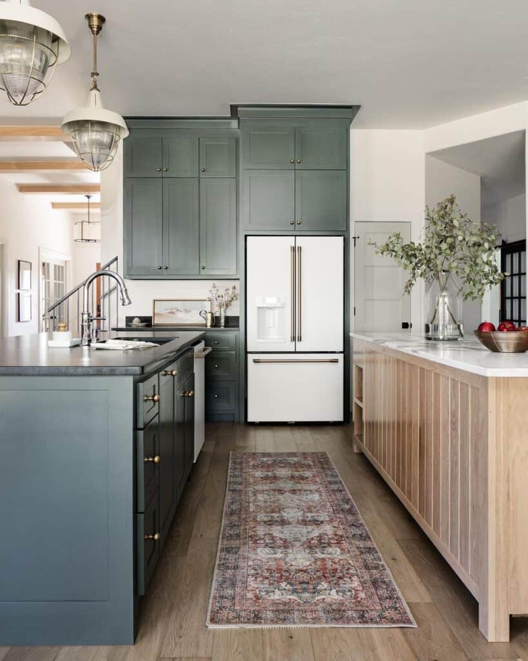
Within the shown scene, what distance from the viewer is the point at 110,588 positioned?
170 centimetres

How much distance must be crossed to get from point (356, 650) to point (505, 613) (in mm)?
492

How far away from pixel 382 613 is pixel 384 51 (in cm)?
360

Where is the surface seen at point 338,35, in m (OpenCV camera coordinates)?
(0.50, -1.98, 3.61)

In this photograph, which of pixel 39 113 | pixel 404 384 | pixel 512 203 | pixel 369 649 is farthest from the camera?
pixel 512 203

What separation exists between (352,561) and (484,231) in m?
1.82

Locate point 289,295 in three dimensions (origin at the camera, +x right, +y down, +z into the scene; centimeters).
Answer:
(24, -32, 496)

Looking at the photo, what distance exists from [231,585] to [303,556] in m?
0.38

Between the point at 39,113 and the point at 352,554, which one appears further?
the point at 39,113

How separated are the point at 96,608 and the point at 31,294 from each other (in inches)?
311

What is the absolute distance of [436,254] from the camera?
2986mm

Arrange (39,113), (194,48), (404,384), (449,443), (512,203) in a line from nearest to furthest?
(449,443) < (404,384) < (194,48) < (39,113) < (512,203)

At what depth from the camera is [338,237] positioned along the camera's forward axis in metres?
4.96

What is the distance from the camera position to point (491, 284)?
9.48 feet

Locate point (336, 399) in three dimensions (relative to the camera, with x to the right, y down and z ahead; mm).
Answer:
(678, 645, 4988)

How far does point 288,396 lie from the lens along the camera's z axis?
4977mm

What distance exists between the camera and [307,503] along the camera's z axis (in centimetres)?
297

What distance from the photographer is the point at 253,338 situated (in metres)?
4.97

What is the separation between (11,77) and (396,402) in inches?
89.9

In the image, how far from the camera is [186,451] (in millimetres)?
2961

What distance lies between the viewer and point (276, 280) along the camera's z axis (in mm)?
4957

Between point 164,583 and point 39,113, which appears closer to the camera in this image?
point 164,583

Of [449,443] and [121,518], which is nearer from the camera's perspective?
[121,518]
